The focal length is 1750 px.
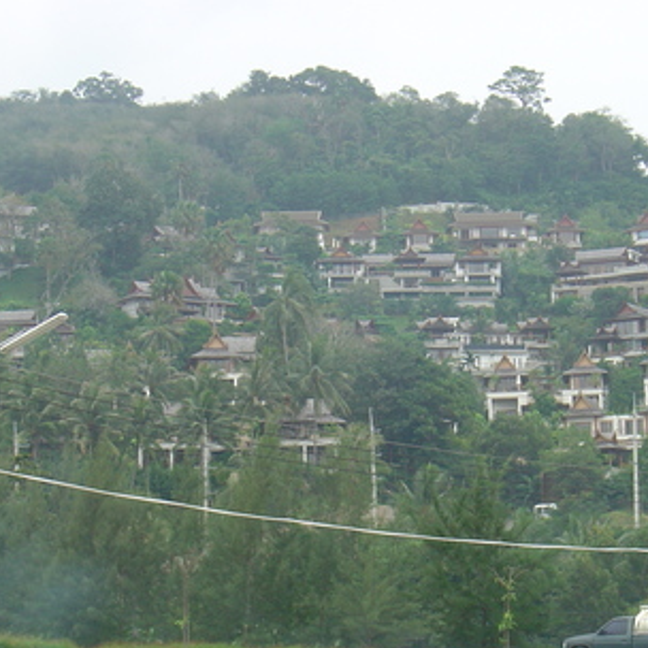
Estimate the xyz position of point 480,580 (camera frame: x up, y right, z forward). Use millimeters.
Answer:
(-6814, 4160, 46163)

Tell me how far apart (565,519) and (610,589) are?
15.5 meters

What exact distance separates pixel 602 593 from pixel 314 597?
12.5m

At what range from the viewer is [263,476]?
2204 inches

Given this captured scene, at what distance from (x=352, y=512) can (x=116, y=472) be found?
8255 millimetres

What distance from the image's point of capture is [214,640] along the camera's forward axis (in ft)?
179

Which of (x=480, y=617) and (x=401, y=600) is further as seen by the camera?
(x=401, y=600)

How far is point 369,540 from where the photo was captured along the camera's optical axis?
57128mm

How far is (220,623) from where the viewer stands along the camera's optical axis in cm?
5457

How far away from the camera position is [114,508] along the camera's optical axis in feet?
180

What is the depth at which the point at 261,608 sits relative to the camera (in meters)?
54.5

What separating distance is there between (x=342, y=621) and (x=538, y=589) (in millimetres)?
9853

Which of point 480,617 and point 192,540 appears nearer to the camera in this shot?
point 480,617

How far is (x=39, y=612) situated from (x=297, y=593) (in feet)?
26.1

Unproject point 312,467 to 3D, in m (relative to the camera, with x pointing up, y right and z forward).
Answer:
(-5.21, -0.43, 63.36)

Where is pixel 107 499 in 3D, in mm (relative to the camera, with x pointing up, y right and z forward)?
(-5342, -6578, 53254)

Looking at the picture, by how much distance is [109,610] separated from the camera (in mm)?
53330

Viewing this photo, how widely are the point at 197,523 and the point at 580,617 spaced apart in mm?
14639

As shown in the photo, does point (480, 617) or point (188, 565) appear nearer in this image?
point (480, 617)

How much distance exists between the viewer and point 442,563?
47.0 metres

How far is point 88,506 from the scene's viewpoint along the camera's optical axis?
54.7 metres
